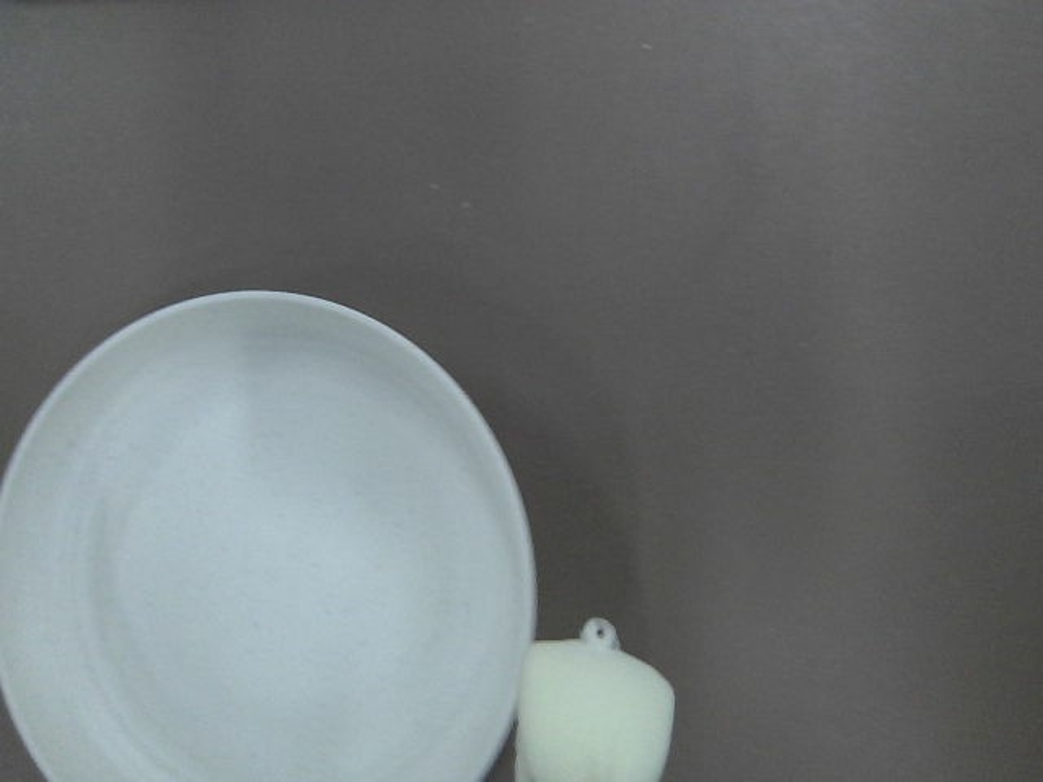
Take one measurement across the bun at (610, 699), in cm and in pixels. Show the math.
Real span ≈ 3.6 cm
Edge pixels: (519, 699), (675, 699)
Apparent span = 675 − 519 = 156 px
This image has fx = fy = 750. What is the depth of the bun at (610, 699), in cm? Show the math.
Depth = focal length × real span ÷ apparent span = 750 × 3.6 ÷ 156 = 17.3 cm
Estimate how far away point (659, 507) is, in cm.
26.3
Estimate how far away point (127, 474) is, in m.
0.285
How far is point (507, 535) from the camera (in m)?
0.257
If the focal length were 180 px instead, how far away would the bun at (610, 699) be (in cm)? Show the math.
Depth = focal length × real span ÷ apparent span = 180 × 3.6 ÷ 156 = 4.2 cm
